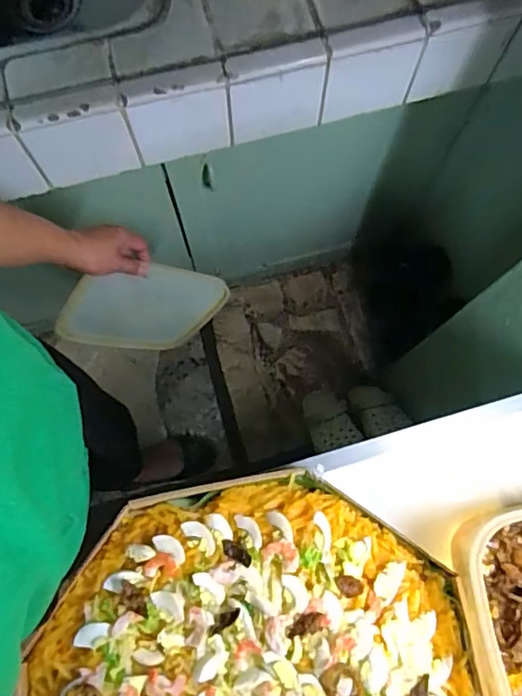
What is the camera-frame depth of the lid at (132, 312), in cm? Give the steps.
Edges: (64, 303), (220, 310)
Actual span parallel to the image plane ≈ 22.5 cm
Apparent span = √((220 − 64)² + (310 − 303)²) = 156 px
Focal length ≈ 550 px
Distance = focal length × actual span / apparent span = 550 × 22.5 / 156 = 79.3 cm
